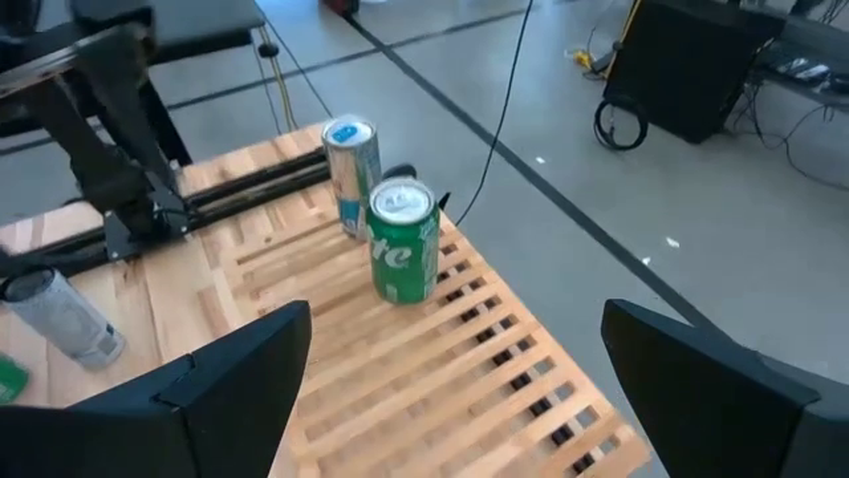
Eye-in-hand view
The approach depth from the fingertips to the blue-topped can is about 0.33 m.
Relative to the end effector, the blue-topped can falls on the left.
